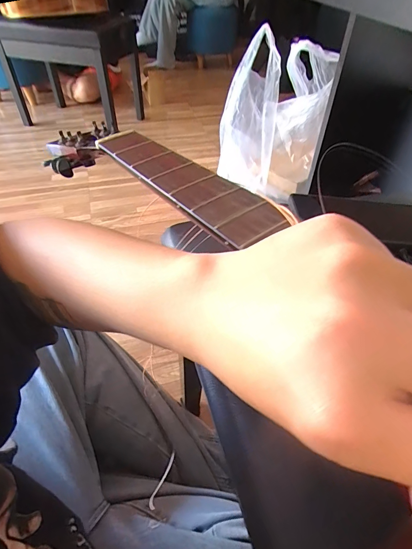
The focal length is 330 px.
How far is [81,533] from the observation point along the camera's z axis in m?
0.325

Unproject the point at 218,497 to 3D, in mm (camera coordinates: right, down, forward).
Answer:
(18, 335, 503)

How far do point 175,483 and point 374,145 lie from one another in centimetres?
103.9

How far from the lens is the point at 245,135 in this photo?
1.150m

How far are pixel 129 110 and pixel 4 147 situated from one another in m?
0.862

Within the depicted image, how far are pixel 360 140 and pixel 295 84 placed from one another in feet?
1.069

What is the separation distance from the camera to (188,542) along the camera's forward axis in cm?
42.2

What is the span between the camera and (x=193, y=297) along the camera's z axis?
0.164 meters

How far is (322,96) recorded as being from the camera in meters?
1.081

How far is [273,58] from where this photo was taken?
1.141 m

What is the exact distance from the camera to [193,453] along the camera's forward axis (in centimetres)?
57.0

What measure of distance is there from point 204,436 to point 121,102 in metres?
2.059

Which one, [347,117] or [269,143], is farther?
[269,143]

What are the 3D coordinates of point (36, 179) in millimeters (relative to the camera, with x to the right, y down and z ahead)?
(-702, -392, 1384)

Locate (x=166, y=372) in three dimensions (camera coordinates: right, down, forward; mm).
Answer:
(-93, 230, 782)

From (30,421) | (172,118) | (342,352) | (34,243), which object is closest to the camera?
(342,352)

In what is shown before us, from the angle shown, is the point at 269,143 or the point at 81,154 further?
the point at 269,143

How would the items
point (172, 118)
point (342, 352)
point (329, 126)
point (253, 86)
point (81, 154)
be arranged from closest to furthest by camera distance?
1. point (342, 352)
2. point (81, 154)
3. point (329, 126)
4. point (253, 86)
5. point (172, 118)

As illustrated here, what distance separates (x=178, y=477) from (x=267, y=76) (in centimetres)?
120.4

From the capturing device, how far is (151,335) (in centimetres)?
18.4

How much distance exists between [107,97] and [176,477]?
1.970m

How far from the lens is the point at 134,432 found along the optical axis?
558 mm

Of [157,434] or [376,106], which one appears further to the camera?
[376,106]
